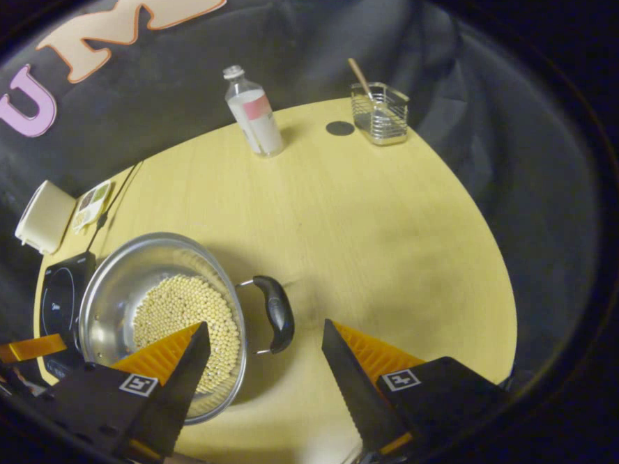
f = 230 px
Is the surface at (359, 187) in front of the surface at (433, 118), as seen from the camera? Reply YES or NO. YES
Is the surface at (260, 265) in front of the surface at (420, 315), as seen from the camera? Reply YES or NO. NO
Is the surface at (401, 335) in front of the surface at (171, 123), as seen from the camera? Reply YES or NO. YES
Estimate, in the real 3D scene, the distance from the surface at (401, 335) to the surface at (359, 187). 228 millimetres
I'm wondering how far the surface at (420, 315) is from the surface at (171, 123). 622 millimetres
